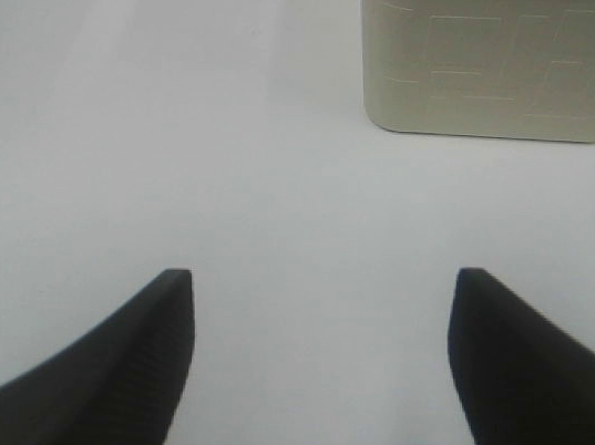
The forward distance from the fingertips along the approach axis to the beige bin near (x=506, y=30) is 27.6 centimetres.
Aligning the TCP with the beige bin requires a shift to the right.
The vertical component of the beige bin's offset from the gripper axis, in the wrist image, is 2.4 centimetres up.
